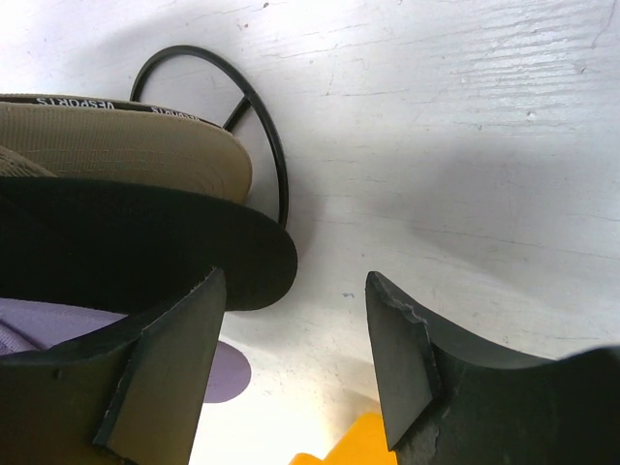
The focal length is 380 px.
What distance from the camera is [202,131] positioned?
147mm

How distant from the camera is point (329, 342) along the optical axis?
22.7 cm

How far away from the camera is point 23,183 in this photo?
0.104 meters

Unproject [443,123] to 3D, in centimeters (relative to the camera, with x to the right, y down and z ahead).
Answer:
(5.1, -4.4, 14.5)

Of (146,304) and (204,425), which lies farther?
(204,425)

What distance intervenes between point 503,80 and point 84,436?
150mm

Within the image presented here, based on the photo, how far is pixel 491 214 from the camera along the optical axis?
5.78 inches

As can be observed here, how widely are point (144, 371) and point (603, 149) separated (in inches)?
5.73

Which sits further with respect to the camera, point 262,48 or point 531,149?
point 262,48

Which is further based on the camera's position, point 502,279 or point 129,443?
point 502,279

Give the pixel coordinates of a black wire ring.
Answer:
[272,145]

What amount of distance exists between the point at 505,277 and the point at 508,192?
35mm

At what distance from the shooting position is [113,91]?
26.3 centimetres

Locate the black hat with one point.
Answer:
[146, 243]

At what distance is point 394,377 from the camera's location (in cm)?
10.2

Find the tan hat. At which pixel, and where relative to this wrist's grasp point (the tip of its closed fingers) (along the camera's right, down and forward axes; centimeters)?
(127, 145), offset (-5.6, -4.8, -2.1)

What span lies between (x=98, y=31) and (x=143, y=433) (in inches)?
10.58

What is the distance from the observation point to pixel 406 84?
0.148 metres

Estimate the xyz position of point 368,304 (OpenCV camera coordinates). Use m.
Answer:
(0.022, 0.025, 0.144)

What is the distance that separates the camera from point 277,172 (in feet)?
0.655
